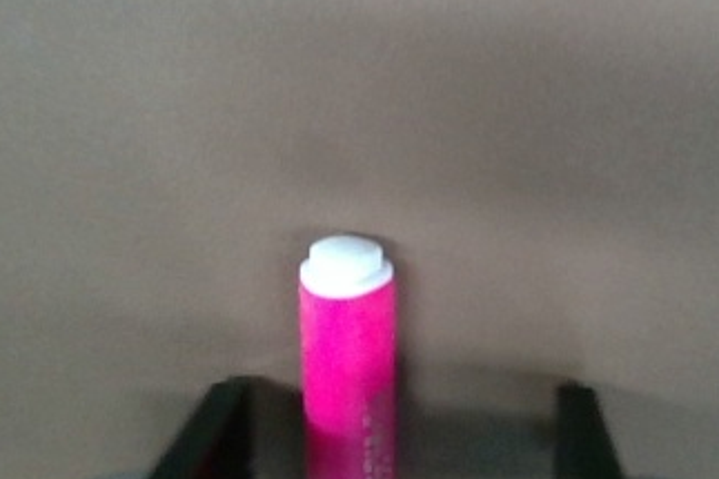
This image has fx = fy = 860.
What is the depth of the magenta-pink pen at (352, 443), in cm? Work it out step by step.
Real size ≈ 1.6 cm
Edge pixels: (306, 443), (397, 443)
Apparent size = 397 - 306 = 91 px
Depth = focal length * real size / apparent size = 860 * 1.6 / 91 = 15.1 cm
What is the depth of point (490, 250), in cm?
14.8
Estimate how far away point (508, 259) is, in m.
0.149
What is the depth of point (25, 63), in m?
0.142
